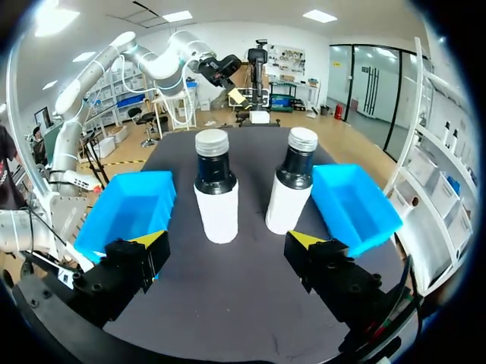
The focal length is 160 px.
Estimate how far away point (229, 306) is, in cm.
18.7
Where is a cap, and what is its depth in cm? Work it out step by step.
Pixel: (211, 142)
Opposite edges: (195, 142), (228, 142)
Size in the image = 228 - 195 = 33 px
True size ~ 3.7 cm
Distance from the camera = focal length * true size / size in the image = 160 * 3.7 / 33 = 17.9 cm
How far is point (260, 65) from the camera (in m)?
1.989
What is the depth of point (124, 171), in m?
1.769
